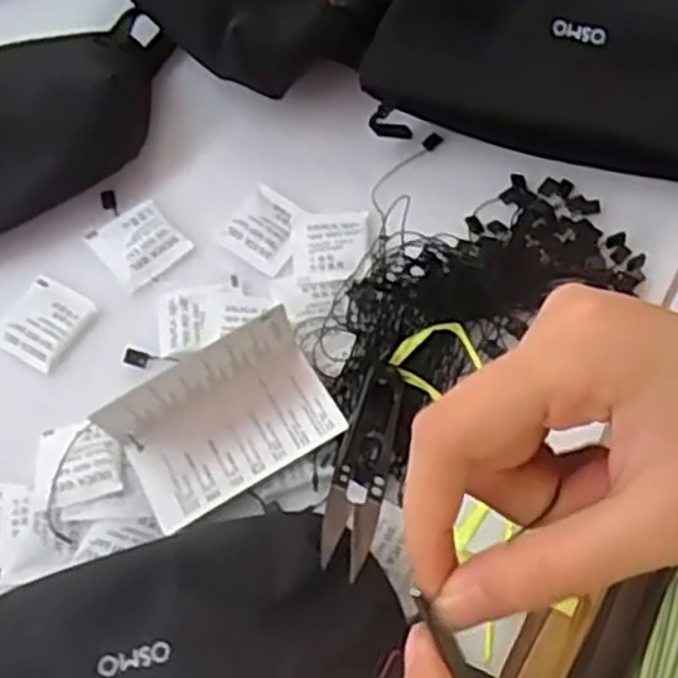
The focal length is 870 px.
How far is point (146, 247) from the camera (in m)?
0.433
